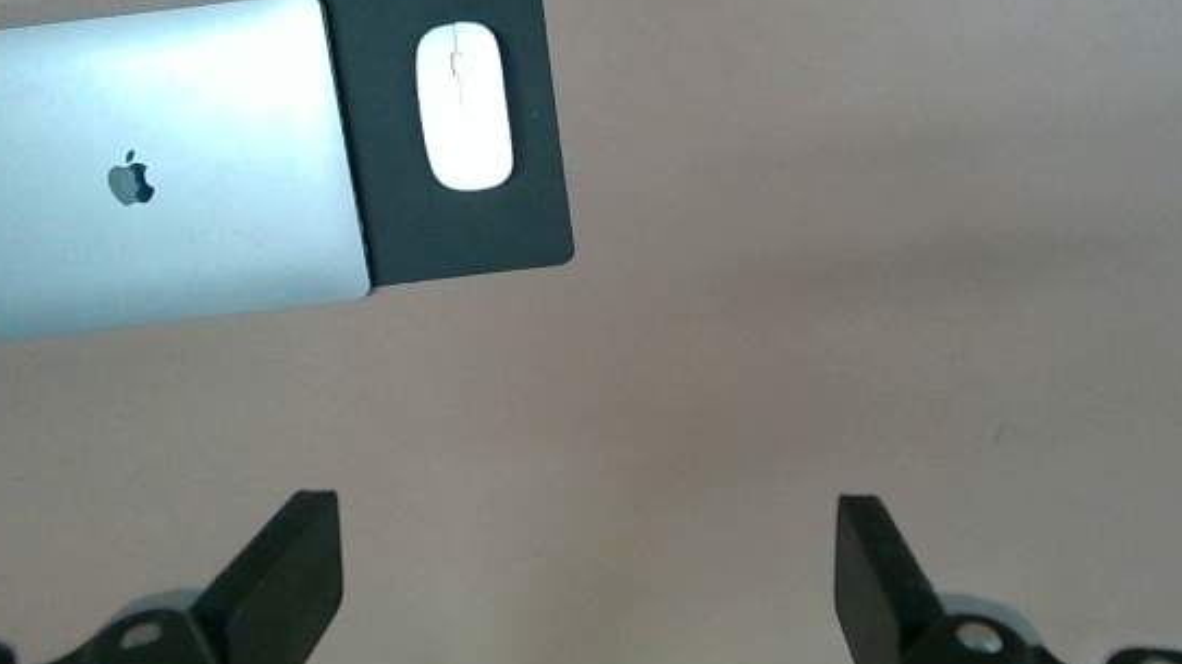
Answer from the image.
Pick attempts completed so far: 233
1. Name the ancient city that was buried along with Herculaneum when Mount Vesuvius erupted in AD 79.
Pompeii
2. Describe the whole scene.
A silvery laptop with an apple logo and a white mouse on a dark mat sit at the upper left of a plain brownish-grey surface. Two dark gripper fingers reach in from the bottom edge, spread apart with nothing between them. The rest of the surface is mostly bare.
3. Check the length of the mouse at <462, 105>. Measure in centimeters.
11.3cm
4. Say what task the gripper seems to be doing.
The gripper is open and empty over a table, perhaps about to reach for something, but no clear task is under way yet.
5. Tell me if the mouse at <462, 105> would slide into a 4.2cm opening without touching the sides. Return a boolean.
False
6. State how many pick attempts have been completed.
233 pick attempts
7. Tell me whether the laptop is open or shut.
The laptop appears to be shut, with its lid facing up.
